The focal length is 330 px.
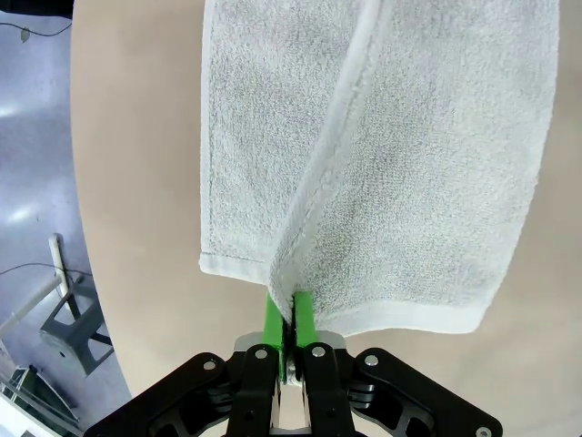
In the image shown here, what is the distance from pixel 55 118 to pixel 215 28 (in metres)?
1.412

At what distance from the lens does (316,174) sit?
16.9 centimetres

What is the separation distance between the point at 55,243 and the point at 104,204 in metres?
1.542

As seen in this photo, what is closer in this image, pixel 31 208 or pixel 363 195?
pixel 363 195

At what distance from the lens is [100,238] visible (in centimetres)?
22.3

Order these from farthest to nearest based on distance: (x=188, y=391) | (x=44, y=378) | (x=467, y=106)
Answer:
(x=44, y=378)
(x=467, y=106)
(x=188, y=391)

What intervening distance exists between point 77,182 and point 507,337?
13.29 inches

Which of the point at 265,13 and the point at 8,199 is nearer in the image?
the point at 265,13

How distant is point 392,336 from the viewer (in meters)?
0.211

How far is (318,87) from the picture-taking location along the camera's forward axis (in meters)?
0.156

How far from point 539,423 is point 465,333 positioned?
21.4 cm

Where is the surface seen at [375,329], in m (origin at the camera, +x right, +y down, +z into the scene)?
(0.053, 0.065, 0.194)

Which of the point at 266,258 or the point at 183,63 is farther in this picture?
the point at 266,258

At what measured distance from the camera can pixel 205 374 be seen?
9.3cm

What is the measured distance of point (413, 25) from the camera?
0.130 meters

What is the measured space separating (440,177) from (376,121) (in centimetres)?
4.4

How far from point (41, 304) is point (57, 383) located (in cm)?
106.8

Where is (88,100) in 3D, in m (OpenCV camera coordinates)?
(-0.133, -0.082, 0.179)

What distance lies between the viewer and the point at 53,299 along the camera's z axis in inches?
59.55

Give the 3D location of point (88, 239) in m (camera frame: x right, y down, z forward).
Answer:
(-0.158, 0.012, 0.227)

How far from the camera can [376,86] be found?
146 mm

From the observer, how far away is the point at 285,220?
0.184 meters

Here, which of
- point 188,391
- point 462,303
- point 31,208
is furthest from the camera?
point 31,208
